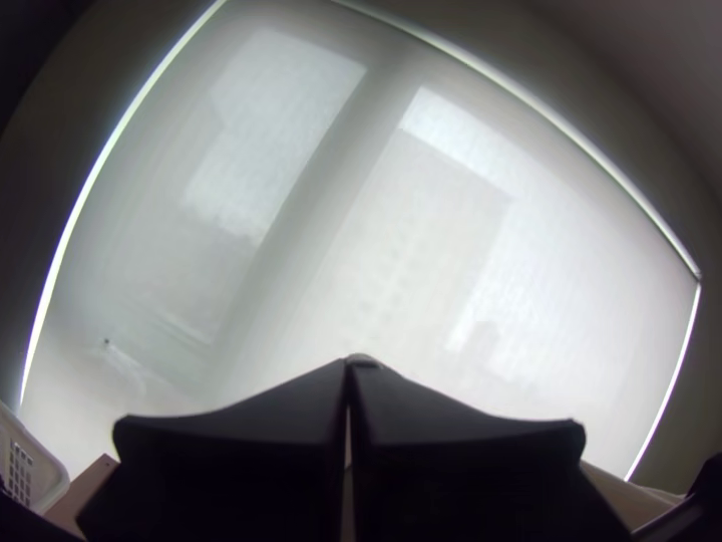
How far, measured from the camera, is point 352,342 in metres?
0.701

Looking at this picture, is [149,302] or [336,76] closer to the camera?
[149,302]

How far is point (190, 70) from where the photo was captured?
0.688 m

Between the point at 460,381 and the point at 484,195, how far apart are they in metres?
0.430

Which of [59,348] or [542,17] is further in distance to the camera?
[542,17]

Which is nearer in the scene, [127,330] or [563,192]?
[127,330]

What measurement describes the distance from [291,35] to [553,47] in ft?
2.712

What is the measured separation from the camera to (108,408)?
61.2cm

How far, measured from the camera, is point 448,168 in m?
0.753

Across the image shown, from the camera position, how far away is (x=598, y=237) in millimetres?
804

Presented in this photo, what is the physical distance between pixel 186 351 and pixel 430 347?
20.63 inches

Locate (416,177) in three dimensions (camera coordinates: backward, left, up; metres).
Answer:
(-0.741, -0.124, 0.207)

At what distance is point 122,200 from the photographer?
650 millimetres

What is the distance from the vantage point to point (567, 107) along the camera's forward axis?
81.6 centimetres

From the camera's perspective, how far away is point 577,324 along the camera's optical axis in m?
0.778

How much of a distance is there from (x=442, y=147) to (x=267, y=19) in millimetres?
580

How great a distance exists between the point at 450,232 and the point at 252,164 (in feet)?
1.499

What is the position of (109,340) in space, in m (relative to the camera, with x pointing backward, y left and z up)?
(-0.626, 0.570, -0.157)

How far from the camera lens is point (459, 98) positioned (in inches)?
30.34

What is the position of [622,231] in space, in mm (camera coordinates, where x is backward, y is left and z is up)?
(-822, -789, 123)

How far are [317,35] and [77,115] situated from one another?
69.1 centimetres
